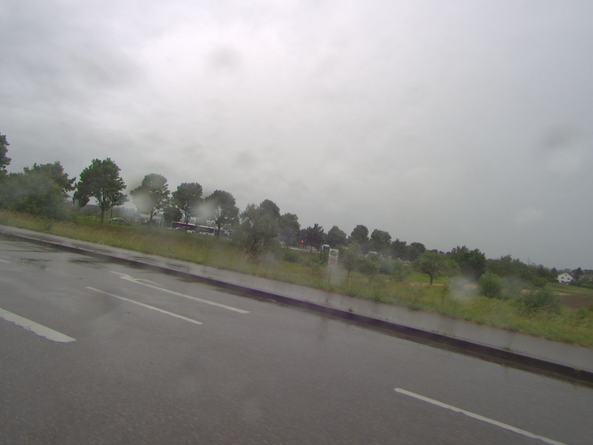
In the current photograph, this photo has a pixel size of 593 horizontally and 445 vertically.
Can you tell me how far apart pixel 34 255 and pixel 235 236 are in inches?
1503

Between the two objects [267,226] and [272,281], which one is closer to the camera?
[272,281]

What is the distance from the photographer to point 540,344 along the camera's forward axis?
730cm

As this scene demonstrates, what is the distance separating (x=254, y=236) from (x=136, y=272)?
34.9 m

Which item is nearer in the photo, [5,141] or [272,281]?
[272,281]

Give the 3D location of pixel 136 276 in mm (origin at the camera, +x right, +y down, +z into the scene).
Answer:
(-4185, 1346, 9466)

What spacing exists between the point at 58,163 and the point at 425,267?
68289 mm

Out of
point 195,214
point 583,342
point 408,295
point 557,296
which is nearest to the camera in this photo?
point 583,342

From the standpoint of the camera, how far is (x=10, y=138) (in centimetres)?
4421

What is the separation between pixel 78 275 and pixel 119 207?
55.0m

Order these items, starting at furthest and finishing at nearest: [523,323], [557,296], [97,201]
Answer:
[97,201], [557,296], [523,323]

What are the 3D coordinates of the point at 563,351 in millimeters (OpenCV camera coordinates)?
(5115, 2382, 6977)

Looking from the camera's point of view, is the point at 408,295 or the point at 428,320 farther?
the point at 408,295

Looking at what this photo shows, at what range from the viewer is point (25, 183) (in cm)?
3943

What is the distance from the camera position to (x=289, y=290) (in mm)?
9894

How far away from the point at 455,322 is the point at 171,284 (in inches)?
270

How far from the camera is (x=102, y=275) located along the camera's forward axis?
8831 millimetres

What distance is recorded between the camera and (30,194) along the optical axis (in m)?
39.2

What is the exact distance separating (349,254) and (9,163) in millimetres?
46362

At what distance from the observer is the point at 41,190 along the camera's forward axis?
39.0 metres

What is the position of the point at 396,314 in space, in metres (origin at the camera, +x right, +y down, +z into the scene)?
(2.34, 2.08, 8.53)

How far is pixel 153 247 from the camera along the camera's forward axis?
51.9 ft

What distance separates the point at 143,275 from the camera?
9.65 metres
